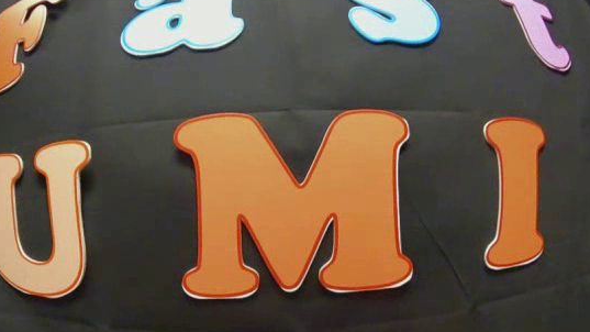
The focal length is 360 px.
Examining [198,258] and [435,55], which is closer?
[198,258]

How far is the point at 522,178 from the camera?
0.57m

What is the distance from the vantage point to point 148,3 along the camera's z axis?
635 millimetres

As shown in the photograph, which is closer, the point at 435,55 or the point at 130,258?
the point at 130,258

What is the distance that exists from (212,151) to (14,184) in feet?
1.40

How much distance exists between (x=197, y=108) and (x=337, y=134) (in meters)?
0.24

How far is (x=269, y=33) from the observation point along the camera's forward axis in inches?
24.00

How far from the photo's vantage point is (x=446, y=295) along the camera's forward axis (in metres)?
0.54

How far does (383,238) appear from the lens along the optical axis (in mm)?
542

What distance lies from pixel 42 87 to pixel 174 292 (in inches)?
22.10

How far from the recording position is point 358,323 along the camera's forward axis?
53.3cm

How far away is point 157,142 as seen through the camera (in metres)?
0.56

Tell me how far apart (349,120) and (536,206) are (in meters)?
0.41

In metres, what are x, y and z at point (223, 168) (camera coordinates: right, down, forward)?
(-0.113, 0.004, 0.552)

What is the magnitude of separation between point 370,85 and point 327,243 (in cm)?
31.2

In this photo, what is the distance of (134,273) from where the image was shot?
52.9 cm

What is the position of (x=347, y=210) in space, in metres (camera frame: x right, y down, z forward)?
(0.084, 0.077, 0.546)

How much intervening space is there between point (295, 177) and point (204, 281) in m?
0.24

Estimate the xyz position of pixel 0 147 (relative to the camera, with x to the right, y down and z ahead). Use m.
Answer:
(-0.619, -0.073, 0.559)

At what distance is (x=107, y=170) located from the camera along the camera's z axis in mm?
554

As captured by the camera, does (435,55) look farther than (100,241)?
Yes
